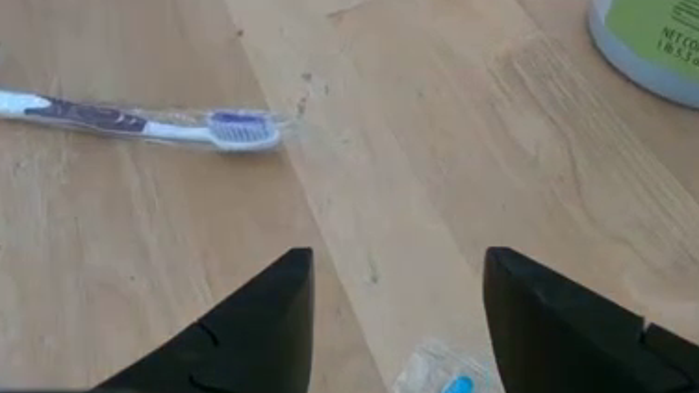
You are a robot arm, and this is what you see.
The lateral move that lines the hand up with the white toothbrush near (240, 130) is 53 millimeters left.
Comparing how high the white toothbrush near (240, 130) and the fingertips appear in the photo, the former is higher.
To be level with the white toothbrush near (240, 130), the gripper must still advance 147 millimeters.
